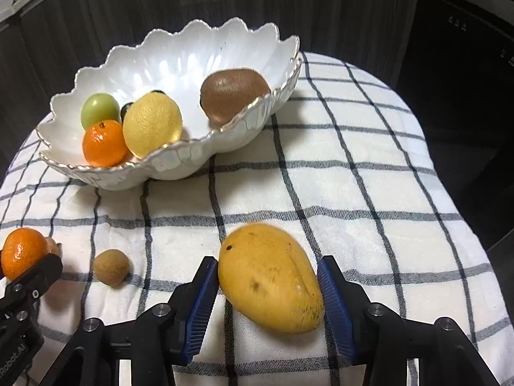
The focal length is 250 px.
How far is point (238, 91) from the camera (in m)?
0.198
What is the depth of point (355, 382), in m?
0.110
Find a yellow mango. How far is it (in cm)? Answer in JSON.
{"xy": [267, 278], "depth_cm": 9.9}
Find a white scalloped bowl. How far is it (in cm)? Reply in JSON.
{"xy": [175, 64], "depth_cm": 30.2}
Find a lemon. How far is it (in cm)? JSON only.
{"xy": [152, 124], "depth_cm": 17.7}
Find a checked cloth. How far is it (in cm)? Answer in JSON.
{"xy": [337, 170], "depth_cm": 20.7}
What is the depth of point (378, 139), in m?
0.232
